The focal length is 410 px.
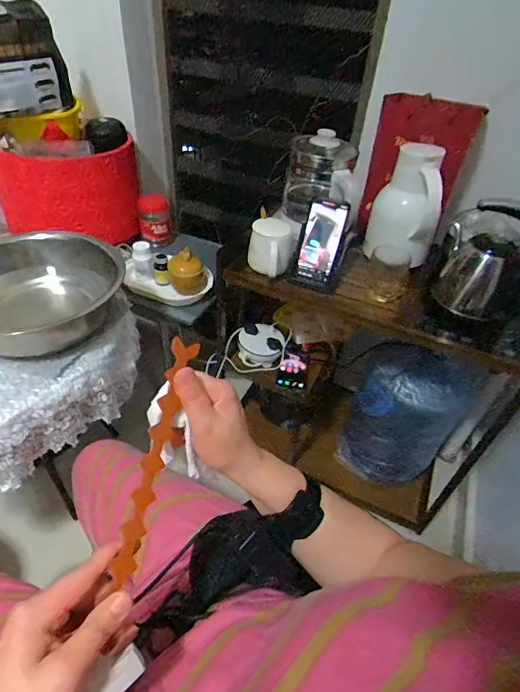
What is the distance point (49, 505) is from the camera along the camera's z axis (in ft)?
3.761

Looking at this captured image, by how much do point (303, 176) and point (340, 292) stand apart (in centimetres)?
29.9

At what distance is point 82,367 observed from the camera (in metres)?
0.760

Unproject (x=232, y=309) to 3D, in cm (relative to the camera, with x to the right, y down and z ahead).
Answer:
(-7.5, -9.9, 110.2)

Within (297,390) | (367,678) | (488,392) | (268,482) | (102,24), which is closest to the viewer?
(367,678)

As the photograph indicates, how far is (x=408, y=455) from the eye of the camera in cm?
118.2

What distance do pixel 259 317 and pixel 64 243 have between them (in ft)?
1.713

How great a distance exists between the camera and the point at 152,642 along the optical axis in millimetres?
395

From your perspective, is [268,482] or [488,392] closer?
[268,482]

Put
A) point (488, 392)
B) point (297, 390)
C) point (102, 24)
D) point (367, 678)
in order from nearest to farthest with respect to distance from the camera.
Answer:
point (367, 678), point (488, 392), point (297, 390), point (102, 24)

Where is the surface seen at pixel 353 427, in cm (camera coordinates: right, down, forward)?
(28.3, 24.5, 122.2)

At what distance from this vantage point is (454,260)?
843mm

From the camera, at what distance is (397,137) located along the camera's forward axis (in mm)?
864

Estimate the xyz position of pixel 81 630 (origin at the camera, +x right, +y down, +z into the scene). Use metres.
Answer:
(-0.123, 0.195, 0.279)

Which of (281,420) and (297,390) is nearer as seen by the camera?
(297,390)

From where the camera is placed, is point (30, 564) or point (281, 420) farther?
point (281, 420)

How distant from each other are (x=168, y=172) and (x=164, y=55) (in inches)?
15.76

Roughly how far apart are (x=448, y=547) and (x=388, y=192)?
1053mm

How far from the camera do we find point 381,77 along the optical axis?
101.1 centimetres

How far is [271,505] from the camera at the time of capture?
395 millimetres

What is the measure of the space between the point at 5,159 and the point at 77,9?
502 mm

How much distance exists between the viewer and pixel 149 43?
1280 mm

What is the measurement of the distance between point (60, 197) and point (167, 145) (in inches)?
21.56
